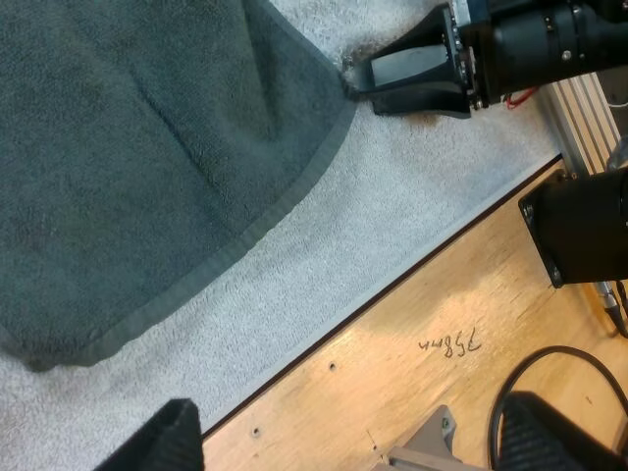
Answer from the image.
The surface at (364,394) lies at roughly 42.2 centimeters from the camera.
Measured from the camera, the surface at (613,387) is 59.5 centimeters away.
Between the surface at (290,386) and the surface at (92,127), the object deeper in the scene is the surface at (290,386).
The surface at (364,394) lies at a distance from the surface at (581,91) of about 38.5 centimeters.
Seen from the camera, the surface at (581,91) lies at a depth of 59.7 centimeters.
